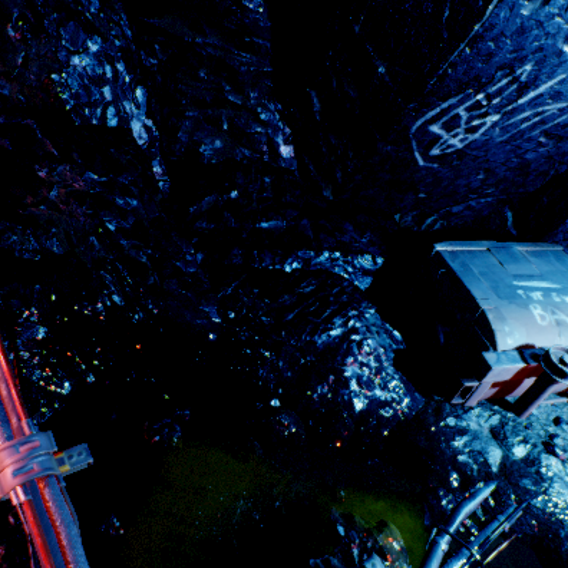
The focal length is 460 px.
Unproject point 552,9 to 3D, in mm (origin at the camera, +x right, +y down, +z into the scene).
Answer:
(1426, -1458, 2561)

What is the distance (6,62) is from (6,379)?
6.40 ft

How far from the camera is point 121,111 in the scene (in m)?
3.23

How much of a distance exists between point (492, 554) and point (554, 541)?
17.4 inches

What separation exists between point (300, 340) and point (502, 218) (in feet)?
8.89

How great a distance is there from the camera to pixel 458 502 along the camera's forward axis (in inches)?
111

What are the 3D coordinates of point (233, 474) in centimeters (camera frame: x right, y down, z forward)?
(-29, 107, 252)

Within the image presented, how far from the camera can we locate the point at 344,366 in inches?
123

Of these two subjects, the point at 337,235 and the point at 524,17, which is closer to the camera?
the point at 524,17

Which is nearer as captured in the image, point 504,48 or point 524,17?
point 524,17

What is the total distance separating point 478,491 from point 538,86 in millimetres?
2614

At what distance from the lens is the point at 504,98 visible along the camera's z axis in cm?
317

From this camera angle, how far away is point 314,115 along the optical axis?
3.64m

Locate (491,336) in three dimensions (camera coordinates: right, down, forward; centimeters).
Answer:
(145, 37, 327)

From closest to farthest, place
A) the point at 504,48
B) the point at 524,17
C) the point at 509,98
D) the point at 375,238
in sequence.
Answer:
1. the point at 524,17
2. the point at 504,48
3. the point at 509,98
4. the point at 375,238

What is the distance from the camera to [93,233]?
9.46ft

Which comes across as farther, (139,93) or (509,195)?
(509,195)

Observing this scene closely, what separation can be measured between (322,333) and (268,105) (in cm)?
190

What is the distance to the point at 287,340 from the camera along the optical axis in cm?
316

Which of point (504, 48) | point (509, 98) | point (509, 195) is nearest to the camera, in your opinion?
point (504, 48)

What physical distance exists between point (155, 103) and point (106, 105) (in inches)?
18.8

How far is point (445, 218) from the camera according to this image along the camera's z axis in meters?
4.71

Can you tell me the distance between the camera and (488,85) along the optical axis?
3046 mm
